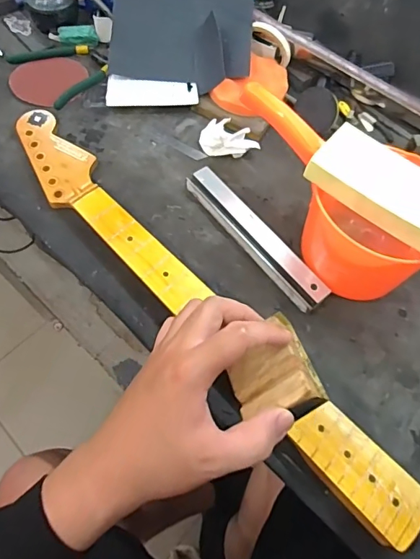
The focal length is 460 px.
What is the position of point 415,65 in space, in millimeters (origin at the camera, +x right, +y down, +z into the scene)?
(327, -339, 679)

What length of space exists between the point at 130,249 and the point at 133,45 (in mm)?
371

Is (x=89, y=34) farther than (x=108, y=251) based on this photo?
Yes

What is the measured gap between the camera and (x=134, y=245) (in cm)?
54.7

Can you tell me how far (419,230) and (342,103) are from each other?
13.42 inches

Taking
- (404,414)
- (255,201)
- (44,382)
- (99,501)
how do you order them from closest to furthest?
(99,501) < (404,414) < (255,201) < (44,382)

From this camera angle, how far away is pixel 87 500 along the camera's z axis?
35.1 centimetres

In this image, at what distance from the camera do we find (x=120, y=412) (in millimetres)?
380

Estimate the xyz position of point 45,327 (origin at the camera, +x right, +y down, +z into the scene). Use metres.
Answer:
(-0.444, 0.113, 1.290)

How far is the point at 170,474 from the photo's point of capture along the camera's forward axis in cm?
34.8

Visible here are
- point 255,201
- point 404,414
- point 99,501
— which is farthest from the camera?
point 255,201

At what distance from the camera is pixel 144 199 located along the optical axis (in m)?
0.605

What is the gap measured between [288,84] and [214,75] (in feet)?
0.382

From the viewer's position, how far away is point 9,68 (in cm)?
68.8

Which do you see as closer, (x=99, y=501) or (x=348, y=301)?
(x=99, y=501)

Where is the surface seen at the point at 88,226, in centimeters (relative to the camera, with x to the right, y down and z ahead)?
(-14.8, -6.8, 55.9)

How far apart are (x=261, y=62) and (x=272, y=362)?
1.674ft

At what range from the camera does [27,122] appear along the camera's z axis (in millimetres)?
625

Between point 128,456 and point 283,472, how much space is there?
0.204m

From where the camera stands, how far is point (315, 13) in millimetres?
722

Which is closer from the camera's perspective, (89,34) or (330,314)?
(330,314)

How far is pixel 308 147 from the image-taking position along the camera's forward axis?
0.507 m

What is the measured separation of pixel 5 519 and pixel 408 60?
0.759 meters
